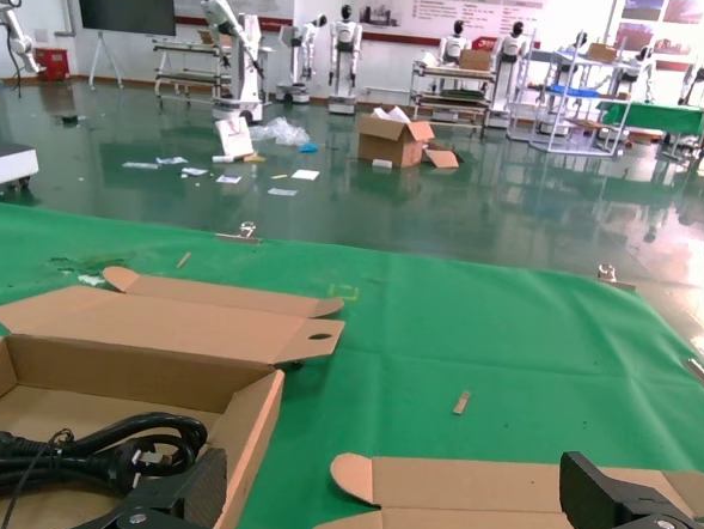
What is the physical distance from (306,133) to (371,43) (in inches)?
63.06

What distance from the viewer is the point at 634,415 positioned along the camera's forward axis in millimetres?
439

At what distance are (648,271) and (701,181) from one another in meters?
2.617

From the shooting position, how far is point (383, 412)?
0.426 metres

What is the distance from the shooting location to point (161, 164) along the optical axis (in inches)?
145.71

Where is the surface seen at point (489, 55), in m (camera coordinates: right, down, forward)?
(1.570, -2.385, 5.264)

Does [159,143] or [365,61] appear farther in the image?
[365,61]

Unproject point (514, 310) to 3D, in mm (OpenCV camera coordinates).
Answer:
(213, 60, 607)

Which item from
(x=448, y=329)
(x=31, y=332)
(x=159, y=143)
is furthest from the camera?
(x=159, y=143)

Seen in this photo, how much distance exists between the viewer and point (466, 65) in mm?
5351

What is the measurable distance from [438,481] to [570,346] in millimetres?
272

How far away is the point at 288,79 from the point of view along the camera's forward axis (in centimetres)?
594.9

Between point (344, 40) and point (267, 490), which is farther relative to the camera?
point (344, 40)

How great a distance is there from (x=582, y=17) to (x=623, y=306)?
18.689ft

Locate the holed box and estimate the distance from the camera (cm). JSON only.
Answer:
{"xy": [124, 384], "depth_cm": 41.2}

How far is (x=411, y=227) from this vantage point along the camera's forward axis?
301.6cm

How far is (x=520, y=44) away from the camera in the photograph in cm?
509.6

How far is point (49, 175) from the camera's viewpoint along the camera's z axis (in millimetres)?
3315
